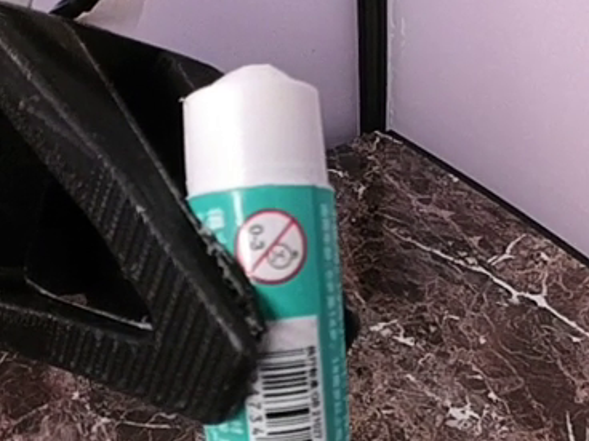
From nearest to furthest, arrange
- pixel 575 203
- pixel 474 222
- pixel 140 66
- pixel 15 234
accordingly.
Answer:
pixel 15 234 < pixel 140 66 < pixel 575 203 < pixel 474 222

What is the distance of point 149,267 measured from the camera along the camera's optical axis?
7.4 cm

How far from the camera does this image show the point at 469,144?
67.0 centimetres

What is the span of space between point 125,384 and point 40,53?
0.057 m

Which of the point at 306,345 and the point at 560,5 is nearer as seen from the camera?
the point at 306,345

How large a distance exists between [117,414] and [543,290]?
1.399 feet

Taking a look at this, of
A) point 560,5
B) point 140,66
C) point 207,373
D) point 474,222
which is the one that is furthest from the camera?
point 474,222

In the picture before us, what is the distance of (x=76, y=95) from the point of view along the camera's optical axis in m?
0.083

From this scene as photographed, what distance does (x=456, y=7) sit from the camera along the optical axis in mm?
603

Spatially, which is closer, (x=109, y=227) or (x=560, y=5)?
(x=109, y=227)

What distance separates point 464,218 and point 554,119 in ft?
0.505

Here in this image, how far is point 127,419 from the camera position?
1.412ft

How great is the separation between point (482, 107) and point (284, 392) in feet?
2.048

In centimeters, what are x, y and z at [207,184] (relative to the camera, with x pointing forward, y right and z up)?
(7.7, -1.2, 0.5)

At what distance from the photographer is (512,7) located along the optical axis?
0.533 meters

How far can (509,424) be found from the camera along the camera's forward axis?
404mm

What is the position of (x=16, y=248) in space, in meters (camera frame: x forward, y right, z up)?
(0.099, -0.055, -0.005)

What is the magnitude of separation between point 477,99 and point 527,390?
35.7 centimetres

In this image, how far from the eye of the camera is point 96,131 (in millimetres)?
79

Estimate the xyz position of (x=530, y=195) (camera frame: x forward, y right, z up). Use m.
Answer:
(0.607, 0.278, 0.033)

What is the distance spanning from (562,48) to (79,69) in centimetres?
53.7

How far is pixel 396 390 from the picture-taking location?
1.445 feet

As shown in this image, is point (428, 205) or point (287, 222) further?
point (428, 205)
